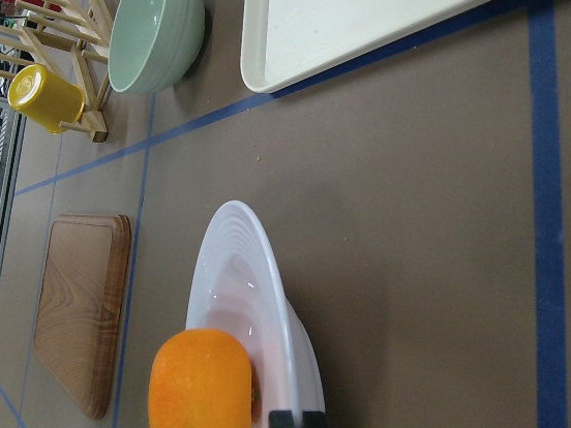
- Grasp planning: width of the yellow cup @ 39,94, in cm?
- I'd put it at 6.4 cm.
